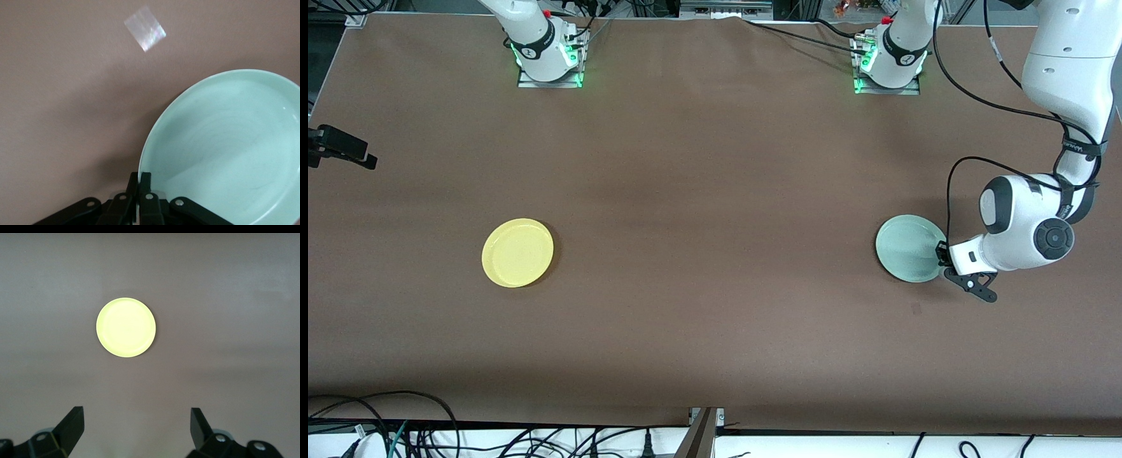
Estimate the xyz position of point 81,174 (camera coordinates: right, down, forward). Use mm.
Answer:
(-68, 58, 174)

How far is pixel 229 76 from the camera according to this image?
0.151 meters

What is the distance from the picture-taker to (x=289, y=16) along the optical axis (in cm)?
15.9

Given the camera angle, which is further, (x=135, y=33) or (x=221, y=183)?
(x=221, y=183)

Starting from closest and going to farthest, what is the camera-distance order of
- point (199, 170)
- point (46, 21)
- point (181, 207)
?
point (181, 207), point (46, 21), point (199, 170)

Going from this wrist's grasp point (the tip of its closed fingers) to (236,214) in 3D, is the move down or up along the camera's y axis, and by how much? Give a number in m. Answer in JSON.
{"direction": "down", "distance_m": 0.044}

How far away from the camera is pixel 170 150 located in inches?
6.62

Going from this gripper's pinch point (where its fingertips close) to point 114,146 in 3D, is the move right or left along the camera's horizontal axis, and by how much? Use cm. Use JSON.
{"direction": "left", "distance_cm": 2.4}

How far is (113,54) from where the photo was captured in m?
0.155

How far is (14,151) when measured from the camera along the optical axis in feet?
0.542

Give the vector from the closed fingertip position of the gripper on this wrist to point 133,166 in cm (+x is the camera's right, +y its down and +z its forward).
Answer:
(-0.7, -1.2, 1.2)

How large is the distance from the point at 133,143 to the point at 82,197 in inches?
2.99

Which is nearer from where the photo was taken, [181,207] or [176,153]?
[181,207]

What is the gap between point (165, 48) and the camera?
0.157 m

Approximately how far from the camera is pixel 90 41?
15.2 centimetres

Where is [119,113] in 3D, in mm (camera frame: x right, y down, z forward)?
(-29, -1, 165)

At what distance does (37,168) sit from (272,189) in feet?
0.784

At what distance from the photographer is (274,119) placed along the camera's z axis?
0.563 feet

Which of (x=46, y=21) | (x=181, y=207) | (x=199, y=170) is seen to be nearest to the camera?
(x=181, y=207)

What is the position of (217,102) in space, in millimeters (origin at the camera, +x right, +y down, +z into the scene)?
(59, -10, 162)

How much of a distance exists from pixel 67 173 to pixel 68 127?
46 mm

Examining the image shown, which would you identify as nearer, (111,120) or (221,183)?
(111,120)

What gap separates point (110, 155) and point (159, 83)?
0.082 meters

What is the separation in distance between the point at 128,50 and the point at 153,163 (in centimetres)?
10.2

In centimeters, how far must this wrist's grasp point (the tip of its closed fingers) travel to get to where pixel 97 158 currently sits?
4.6

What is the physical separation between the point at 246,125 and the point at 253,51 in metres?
0.069

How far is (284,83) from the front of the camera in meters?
0.151
